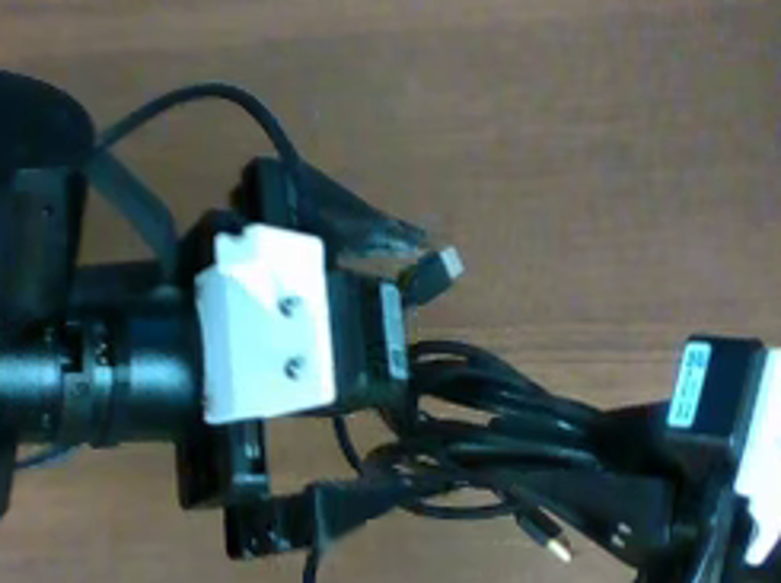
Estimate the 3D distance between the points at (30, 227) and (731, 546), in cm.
27.0
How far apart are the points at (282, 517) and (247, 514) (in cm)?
2.8
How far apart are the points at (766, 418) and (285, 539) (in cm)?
18.1
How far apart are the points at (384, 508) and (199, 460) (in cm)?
6.9
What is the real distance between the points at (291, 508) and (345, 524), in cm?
2.2
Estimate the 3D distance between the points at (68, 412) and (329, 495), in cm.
9.3
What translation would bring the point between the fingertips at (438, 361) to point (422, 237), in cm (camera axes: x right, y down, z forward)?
-0.6, -4.8, -0.3
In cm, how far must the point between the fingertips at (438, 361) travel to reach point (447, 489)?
5.2
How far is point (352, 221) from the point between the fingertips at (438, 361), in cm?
6.7
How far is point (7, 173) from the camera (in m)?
0.415
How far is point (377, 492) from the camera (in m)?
0.516
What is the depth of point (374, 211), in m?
0.544
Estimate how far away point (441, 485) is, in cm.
53.9
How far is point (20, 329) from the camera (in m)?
0.479
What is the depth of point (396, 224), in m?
0.551
